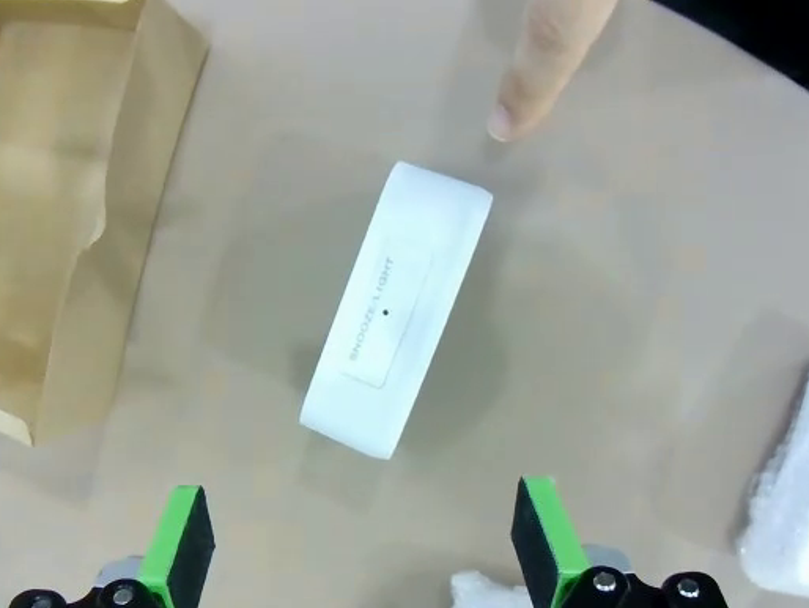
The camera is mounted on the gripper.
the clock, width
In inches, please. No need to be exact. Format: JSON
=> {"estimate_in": 2}
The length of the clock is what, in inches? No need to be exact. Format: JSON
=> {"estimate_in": 5}
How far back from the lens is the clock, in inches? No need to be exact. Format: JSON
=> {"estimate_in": 10}
